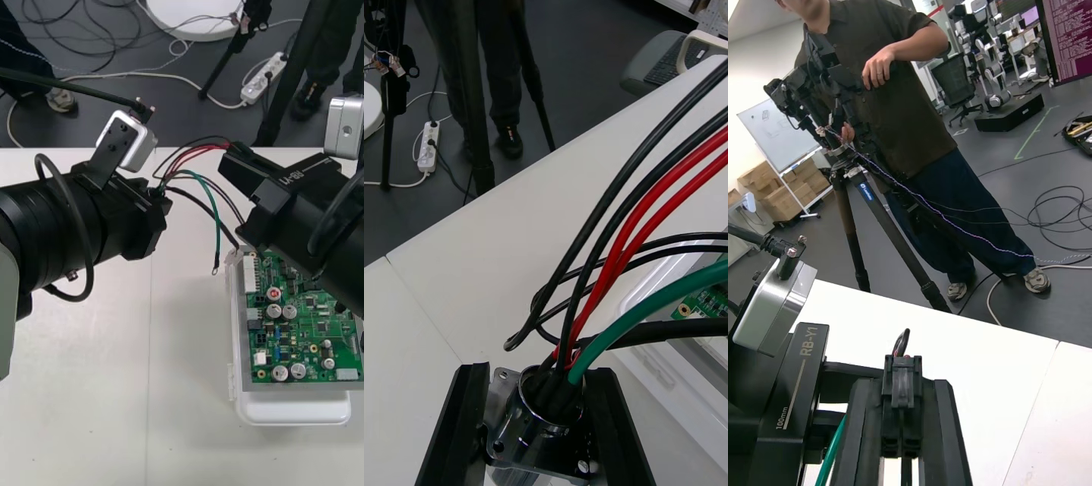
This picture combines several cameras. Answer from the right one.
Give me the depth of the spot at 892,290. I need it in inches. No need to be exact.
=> 84 in
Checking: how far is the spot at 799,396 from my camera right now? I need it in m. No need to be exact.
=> 0.17 m
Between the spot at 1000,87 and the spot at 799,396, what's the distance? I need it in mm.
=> 4494 mm
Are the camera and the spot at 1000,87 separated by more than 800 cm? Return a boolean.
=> False
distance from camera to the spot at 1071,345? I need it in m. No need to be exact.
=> 0.44 m
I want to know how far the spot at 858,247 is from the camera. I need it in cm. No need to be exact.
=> 115 cm
